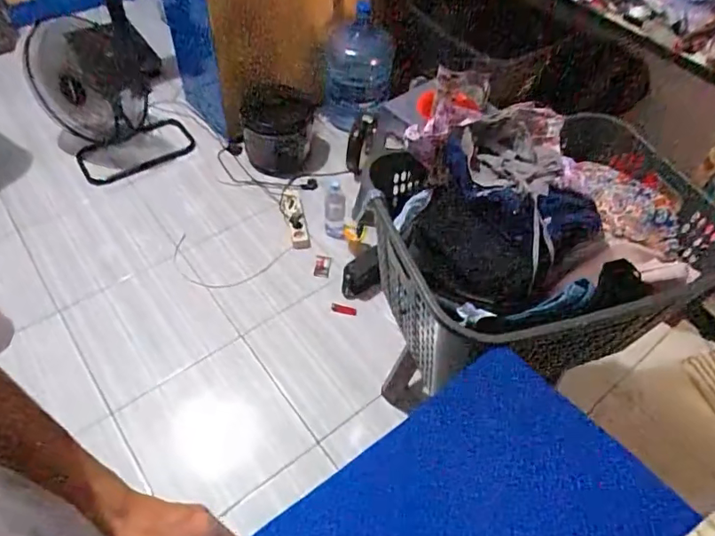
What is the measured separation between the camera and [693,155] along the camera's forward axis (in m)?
1.490

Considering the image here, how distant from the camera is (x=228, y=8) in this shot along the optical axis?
5.532 feet

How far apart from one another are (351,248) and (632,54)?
102.2cm

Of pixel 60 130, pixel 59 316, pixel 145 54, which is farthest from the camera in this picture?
pixel 145 54

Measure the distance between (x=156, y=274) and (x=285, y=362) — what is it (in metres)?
0.533

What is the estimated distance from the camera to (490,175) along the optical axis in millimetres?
856

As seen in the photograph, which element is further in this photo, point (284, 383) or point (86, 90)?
point (86, 90)

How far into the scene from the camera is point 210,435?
4.727 feet

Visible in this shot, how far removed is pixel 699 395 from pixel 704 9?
1118 mm

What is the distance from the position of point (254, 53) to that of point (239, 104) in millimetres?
294

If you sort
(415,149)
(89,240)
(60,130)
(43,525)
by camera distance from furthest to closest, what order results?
(60,130), (89,240), (415,149), (43,525)

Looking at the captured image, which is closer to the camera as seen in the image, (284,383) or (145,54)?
(284,383)

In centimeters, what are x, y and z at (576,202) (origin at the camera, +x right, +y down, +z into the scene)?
(38.9, -11.6, 89.9)

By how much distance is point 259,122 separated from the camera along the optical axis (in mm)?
2137

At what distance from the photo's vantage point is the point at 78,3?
7.483 feet

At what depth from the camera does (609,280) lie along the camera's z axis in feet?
2.416

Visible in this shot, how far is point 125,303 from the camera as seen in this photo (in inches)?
63.13

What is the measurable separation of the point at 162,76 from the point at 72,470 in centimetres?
205.5

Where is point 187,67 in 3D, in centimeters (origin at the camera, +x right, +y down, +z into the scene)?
(-71.7, -84.5, 211.0)

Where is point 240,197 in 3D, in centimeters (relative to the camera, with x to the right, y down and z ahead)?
(-41.8, -25.3, 180.1)

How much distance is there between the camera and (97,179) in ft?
6.330

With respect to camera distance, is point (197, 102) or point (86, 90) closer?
point (86, 90)

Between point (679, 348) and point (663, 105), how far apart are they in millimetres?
771
